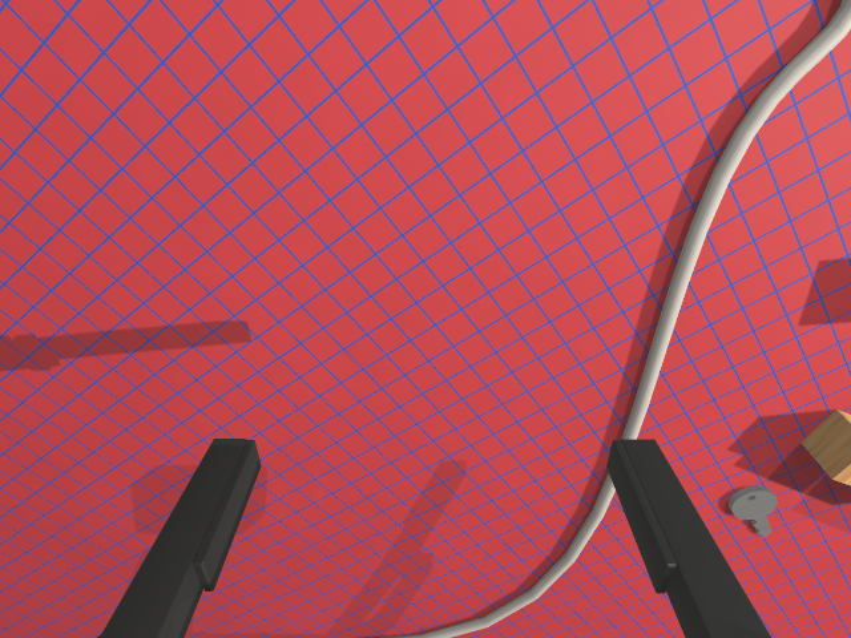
Move the jaws to point at the key: how far each way?
17.3 centimetres right, 12.0 centimetres down
Move the jaws to point at the spot at pixel x=279, y=277: how far each way?
6.4 centimetres left, 1.1 centimetres up
Move the jaws to point at the spot at pixel x=212, y=262: how far each way?
9.1 centimetres left, 1.8 centimetres up
Looking down from my wrist, is the spot at pixel x=7, y=390 off to my left?
Yes
The key: how far in front of the fingers, along the direction the hand points?
Around 8.1 centimetres
